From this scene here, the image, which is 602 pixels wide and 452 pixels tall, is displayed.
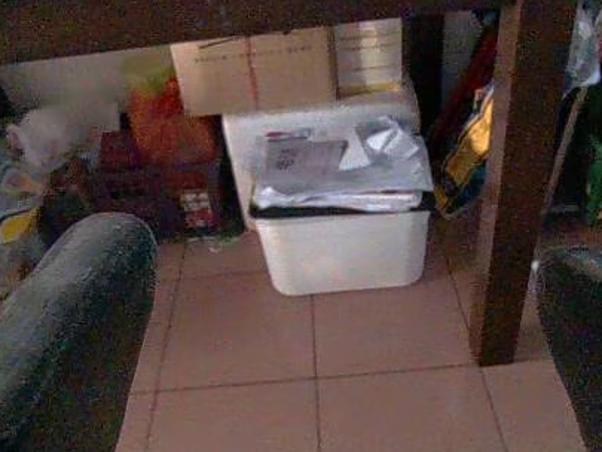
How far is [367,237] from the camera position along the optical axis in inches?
42.62

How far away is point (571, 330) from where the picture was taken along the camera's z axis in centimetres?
9.3

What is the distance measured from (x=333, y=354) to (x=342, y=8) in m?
0.645

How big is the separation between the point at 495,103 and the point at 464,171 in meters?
0.414

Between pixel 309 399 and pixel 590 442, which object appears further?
pixel 309 399

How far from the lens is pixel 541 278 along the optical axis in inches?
4.10

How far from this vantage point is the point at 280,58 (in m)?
1.128

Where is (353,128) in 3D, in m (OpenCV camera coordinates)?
(0.099, -0.185, 1.135)

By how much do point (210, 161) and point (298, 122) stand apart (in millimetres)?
225

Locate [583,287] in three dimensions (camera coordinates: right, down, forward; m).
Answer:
(0.043, 0.009, 0.091)

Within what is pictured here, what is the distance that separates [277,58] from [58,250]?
1.087 meters

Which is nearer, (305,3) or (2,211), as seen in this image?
(305,3)

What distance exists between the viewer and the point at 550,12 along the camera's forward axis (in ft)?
2.071

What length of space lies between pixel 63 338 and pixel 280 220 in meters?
0.987

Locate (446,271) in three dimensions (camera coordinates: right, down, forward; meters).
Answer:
(0.293, 0.090, 1.207)

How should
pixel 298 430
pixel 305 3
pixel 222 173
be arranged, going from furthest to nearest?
pixel 222 173
pixel 298 430
pixel 305 3

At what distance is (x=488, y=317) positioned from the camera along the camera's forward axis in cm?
94.6

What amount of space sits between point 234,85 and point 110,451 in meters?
1.121

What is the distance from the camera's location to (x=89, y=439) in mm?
74

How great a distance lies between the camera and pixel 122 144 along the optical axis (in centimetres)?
129.2

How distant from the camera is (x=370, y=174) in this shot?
1039 mm

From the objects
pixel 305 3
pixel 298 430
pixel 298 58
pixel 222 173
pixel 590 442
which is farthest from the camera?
pixel 222 173

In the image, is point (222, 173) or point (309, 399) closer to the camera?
point (309, 399)
